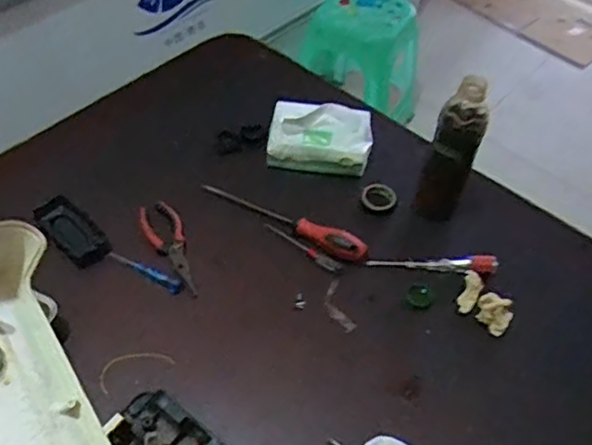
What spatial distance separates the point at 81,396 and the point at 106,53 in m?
1.210

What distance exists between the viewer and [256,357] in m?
0.729

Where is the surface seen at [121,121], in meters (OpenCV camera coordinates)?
(-0.276, -0.160, 0.958)

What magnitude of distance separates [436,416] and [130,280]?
40.6cm

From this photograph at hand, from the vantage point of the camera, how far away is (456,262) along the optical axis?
2.598 feet

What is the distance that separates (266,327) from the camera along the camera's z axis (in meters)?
0.754

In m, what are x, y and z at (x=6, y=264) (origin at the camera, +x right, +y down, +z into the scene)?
(-0.186, 0.027, 0.389)

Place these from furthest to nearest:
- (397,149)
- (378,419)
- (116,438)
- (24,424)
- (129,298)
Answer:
(397,149), (129,298), (378,419), (116,438), (24,424)

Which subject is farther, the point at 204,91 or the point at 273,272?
the point at 204,91

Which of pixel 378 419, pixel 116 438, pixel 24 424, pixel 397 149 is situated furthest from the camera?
pixel 397 149

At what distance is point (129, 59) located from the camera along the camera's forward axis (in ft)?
4.827

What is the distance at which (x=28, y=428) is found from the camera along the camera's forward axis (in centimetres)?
36.6

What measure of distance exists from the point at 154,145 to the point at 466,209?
1.561 feet

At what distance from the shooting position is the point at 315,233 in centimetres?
79.3

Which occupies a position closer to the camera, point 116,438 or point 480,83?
point 116,438

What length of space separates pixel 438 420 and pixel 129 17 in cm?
115.5

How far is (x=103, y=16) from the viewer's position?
137.9 cm

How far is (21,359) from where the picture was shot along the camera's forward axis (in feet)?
1.258

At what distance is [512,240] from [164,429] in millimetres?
548

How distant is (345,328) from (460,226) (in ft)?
0.837

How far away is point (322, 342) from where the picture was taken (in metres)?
0.729

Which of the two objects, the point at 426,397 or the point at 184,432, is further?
the point at 426,397

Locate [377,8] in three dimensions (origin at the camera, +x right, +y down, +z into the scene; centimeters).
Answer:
(23.1, -60.9, 173.9)
